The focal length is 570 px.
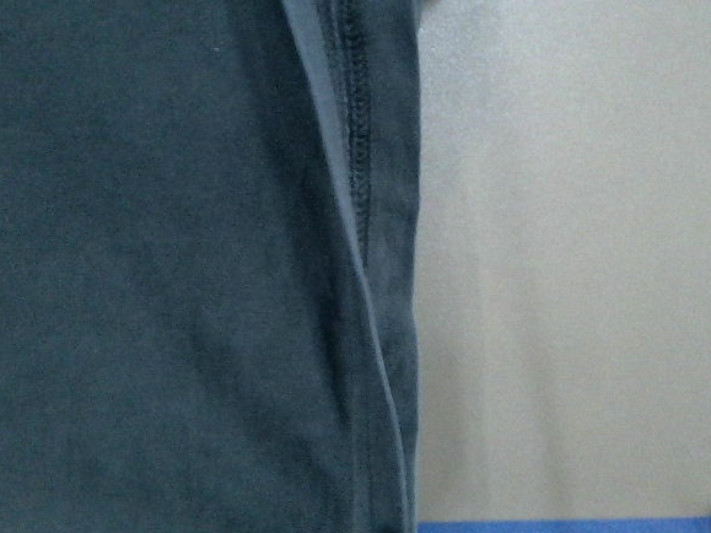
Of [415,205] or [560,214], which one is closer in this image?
[415,205]

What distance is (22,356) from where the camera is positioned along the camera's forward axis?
0.16m

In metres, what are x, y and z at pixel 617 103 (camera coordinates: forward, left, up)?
(0.187, -0.086, 0.054)

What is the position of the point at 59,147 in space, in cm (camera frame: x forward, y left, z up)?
(16.6, 8.7, 3.5)

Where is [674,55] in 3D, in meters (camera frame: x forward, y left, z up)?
(0.189, -0.107, 0.070)

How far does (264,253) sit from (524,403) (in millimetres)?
92

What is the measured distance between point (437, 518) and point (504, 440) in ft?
0.10

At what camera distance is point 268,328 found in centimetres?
16.0

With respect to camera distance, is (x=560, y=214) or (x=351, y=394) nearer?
(x=351, y=394)

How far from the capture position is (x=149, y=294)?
163mm

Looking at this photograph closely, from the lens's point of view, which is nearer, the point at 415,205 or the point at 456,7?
the point at 415,205

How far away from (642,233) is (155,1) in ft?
0.55

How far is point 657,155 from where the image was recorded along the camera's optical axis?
187mm

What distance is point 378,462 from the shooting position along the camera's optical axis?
147 millimetres

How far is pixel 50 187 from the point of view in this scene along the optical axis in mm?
165

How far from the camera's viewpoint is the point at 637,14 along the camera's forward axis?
0.622 feet

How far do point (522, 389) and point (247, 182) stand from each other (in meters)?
0.10

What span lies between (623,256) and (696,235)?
0.086 feet

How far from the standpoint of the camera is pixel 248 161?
0.17m

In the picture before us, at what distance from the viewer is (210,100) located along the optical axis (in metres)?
0.17

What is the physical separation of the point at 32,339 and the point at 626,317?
180 millimetres
